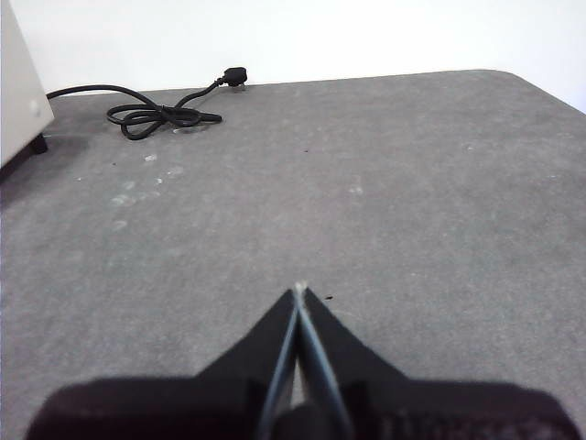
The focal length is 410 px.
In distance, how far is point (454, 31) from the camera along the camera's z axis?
2.273ft

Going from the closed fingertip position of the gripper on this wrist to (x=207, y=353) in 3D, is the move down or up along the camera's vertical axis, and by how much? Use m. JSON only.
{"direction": "down", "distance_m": 0.058}

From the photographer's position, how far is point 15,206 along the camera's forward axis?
0.410m

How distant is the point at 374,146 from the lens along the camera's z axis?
19.74 inches

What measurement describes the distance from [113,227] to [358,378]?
347mm

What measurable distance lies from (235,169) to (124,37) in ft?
1.243

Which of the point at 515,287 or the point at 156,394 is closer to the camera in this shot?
the point at 156,394

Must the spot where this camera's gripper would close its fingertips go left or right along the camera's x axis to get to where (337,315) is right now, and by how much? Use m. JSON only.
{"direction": "right", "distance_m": 0.025}

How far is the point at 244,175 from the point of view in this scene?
1.481ft

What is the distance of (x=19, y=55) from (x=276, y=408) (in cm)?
53.1

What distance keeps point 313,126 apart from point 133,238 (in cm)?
29.8

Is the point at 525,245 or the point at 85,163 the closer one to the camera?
the point at 525,245

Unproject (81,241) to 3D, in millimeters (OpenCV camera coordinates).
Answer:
(-189, 20, 358)

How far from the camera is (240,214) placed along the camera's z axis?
386 millimetres

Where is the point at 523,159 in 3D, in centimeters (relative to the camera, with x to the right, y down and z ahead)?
(24.6, -6.6, 45.9)

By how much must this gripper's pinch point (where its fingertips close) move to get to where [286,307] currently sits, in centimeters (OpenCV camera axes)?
(-0.4, -0.2, -2.3)

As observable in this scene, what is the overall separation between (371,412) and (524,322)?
0.861ft

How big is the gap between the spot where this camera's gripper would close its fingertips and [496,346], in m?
0.181

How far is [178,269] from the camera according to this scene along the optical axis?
0.324 metres

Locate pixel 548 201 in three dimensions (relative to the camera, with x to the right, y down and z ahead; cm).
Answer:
(23.3, -1.6, 38.8)

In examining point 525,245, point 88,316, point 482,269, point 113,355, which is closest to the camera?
point 113,355

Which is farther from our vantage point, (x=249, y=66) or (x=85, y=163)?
(x=249, y=66)

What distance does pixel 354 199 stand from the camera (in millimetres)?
403

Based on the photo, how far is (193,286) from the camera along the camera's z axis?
0.308 meters

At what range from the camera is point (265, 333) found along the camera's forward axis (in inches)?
3.77

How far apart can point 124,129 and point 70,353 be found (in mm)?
359

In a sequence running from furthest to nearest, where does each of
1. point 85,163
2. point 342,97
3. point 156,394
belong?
point 342,97, point 85,163, point 156,394
